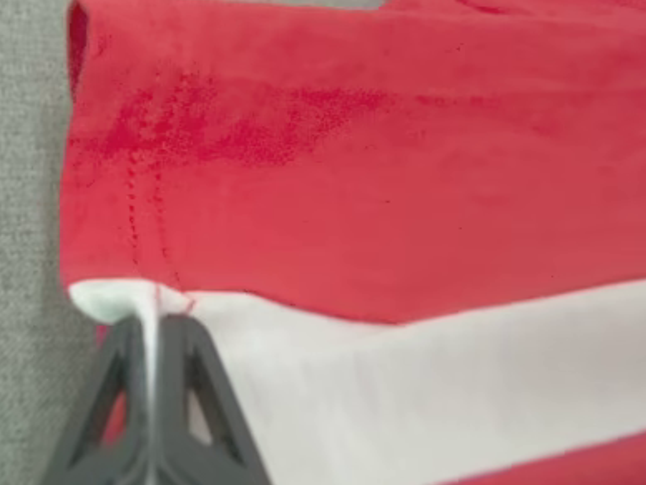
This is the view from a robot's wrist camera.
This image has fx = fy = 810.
- closest between the point at 432,90 and the leg hem at 113,151: the leg hem at 113,151
- distant one of the point at 601,25, the point at 19,339: the point at 601,25
- farther from viewpoint the point at 329,251 vs the point at 537,191: the point at 537,191
- the point at 479,140 range from camera: 18.9 centimeters
- lens-to-point at 533,156 distance: 19.1 centimeters
- Euclidean distance the point at 537,191 to the leg hem at 113,151: 8.9 centimeters
